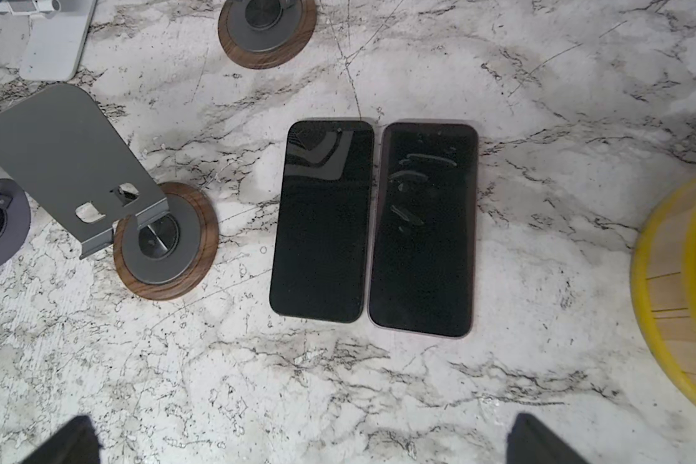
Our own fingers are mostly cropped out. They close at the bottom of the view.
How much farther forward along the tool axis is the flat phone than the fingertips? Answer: 22.5 centimetres.
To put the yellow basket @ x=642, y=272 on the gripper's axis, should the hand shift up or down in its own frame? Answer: Go down.
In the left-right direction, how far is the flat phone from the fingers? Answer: Probably 1.4 centimetres to the right.
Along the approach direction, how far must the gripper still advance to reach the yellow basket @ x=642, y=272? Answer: Around 15.9 centimetres forward.
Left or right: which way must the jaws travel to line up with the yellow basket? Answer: Right, judging by the image.
